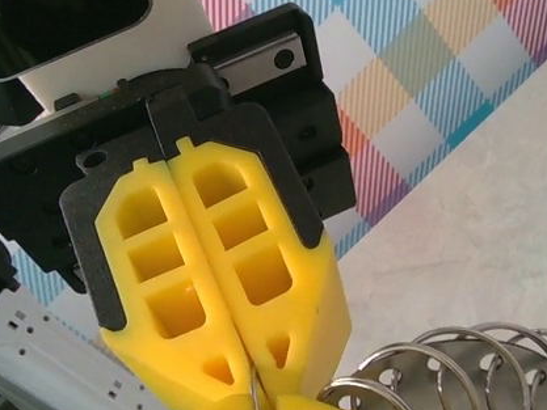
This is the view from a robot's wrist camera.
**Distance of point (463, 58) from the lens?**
0.777 metres.

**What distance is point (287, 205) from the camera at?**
0.113 metres.

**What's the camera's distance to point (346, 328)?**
0.114 metres.

